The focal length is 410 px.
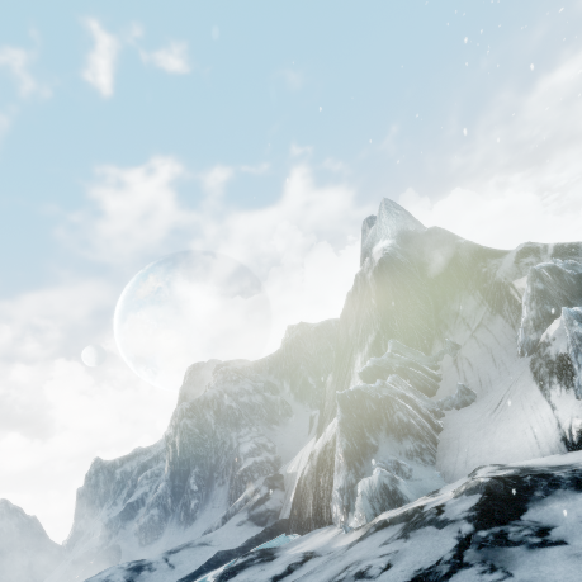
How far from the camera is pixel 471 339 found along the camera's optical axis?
3449 cm

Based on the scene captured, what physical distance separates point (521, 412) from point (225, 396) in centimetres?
6029

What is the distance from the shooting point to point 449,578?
27.0 feet

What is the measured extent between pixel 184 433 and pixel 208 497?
1307 cm

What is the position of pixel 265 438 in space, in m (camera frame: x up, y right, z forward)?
(-23.22, -3.90, 61.65)

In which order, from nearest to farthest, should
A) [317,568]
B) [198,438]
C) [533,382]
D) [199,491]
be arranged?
[317,568]
[533,382]
[199,491]
[198,438]

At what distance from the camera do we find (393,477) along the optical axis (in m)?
20.0

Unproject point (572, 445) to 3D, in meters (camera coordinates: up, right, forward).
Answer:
(-6.58, 11.90, 16.23)

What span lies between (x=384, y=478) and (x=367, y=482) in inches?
47.9

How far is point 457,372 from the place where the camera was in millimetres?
32045

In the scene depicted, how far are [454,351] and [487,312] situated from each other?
494cm

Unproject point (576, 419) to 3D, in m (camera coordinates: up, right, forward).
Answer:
(-5.71, 12.61, 17.08)

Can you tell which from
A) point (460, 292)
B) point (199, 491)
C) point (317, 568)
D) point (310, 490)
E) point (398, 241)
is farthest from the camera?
point (199, 491)

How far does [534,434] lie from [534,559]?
12666 mm

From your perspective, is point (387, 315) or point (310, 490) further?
point (387, 315)

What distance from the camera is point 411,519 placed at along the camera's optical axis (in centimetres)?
1348

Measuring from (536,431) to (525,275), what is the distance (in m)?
19.9

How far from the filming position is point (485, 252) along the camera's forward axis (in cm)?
4224

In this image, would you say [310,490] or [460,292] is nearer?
[310,490]

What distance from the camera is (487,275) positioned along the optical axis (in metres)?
39.0

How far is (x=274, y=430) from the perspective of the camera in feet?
213

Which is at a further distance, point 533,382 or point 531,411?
point 533,382

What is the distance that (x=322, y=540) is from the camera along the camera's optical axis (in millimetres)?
20699
